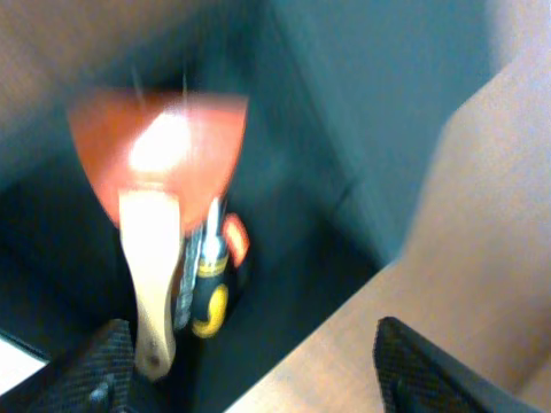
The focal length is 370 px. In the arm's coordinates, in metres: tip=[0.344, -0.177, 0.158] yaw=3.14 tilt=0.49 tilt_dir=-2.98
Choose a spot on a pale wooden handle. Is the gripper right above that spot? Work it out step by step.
Pale wooden handle: pixel (152, 236)
Spot straight below the gripper: (138, 184)
Gap right in the picture ≈ 0.003 m
Gap up in the picture ≈ -0.031 m
Picture right, in the arm's axes = (cos(yaw), sin(yaw)) = (cos(3.14), sin(3.14)) = (-1.000, 0.002)
Picture up, in the arm's axes = (-sin(yaw), cos(yaw)) = (-0.002, -1.000)
Move = gap right · picture right + gap up · picture up = 0.003 · (-1.000, 0.002) + (-0.031) · (-0.002, -1.000) = (-0.003, 0.031) m
New position = tip + move = (0.344, -0.177) + (-0.003, 0.031) = (0.341, -0.146) m
Length of the move = √((-0.003)² + 0.031²) = 0.031 m
Lined up (within 0.02 m)? 0.031 ≥ 0.02, so no
